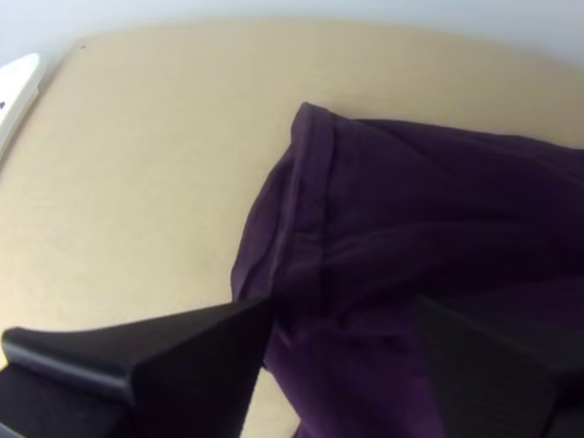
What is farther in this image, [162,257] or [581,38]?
[581,38]

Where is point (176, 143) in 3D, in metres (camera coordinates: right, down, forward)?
(-0.085, -0.054, 0.245)

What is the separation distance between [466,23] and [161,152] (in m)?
0.479

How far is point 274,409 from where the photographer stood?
0.500 feet

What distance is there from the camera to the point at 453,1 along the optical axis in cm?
41.2

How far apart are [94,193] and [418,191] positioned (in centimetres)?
21.3

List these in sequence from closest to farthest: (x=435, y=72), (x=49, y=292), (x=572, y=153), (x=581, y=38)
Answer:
(x=49, y=292)
(x=572, y=153)
(x=435, y=72)
(x=581, y=38)

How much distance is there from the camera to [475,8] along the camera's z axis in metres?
0.415

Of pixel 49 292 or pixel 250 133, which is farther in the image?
pixel 250 133

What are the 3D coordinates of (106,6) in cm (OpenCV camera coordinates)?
(-29.4, -31.5, 41.9)

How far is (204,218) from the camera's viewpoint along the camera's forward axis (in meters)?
0.212

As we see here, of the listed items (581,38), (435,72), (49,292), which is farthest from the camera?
(581,38)

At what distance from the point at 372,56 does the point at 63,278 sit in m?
0.315

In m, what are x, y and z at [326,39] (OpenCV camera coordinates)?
(0.030, -0.178, 0.323)

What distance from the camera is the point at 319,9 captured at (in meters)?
0.443

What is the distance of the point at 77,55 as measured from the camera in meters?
0.323

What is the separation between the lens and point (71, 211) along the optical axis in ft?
0.702

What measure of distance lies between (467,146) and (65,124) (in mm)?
325

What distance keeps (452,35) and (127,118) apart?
358 mm

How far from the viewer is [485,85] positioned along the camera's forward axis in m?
0.297

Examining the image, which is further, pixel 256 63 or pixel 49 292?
pixel 256 63

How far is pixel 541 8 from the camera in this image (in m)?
0.386

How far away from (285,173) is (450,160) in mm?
107
